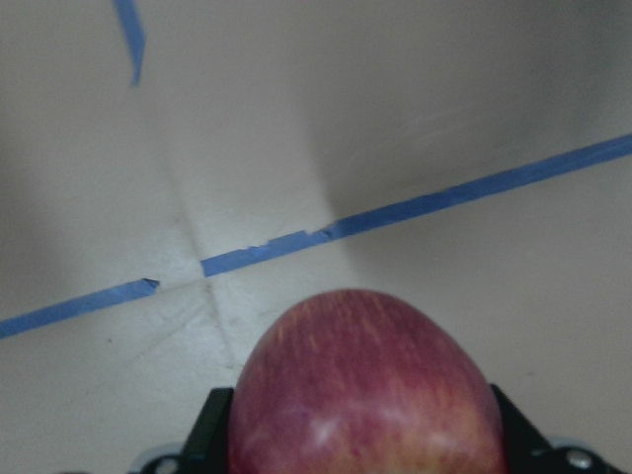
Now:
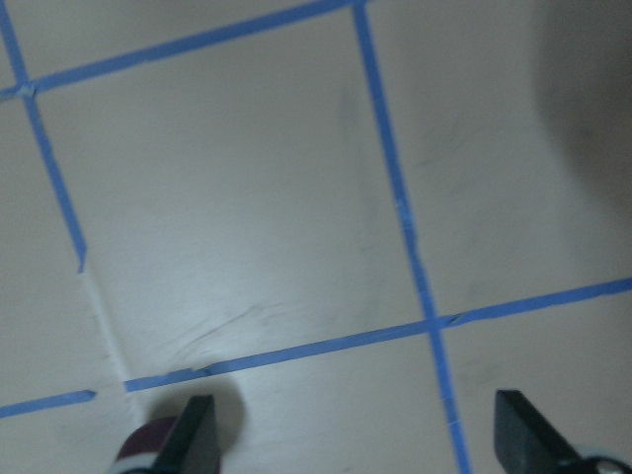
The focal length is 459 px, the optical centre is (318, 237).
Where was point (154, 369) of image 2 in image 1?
[251, 237]
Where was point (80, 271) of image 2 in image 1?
[136, 83]
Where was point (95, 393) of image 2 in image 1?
[159, 282]
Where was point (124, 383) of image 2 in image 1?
[202, 264]
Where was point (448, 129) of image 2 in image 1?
out of view
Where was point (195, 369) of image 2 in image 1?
[311, 231]
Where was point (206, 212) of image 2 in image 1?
out of view
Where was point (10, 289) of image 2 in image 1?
[26, 125]
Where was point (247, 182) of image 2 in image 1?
out of view
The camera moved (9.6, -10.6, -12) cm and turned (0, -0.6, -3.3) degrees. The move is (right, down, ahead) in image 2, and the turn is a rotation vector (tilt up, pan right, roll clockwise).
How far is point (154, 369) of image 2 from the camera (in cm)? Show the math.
In image 1: (251, 237)
Lens distortion: small
Corrected for the turn = (251, 237) rotated by (0, 0.6, 3.3) degrees = (256, 233)
Shift in y = 233 − 369 = -136 px
Pixels from centre = 233 − 237 = -4 px
Depth = (focal length × move down − pixels from centre × move ahead) ÷ shift = (459 × (-10.6) − (-4) × (-12)) ÷ (-136) = (-4865.4 − 48) ÷ (-136) = -4913.4 ÷ (-136) = 36.1 cm
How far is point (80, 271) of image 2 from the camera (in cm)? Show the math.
In image 1: (136, 83)
Lens distortion: small
Corrected for the turn = (136, 83) rotated by (0, 0.6, 3.3) degrees = (151, 74)
Shift in y = 74 − 271 = -197 px
Pixels from centre = 74 − 237 = -163 px
Depth = (focal length × move down − pixels from centre × move ahead) ÷ shift = (459 × (-10.6) − (-163) × (-12)) ÷ (-197) = (-4865.4 − 1956) ÷ (-197) = -6821.4 ÷ (-197) = 34.6 cm
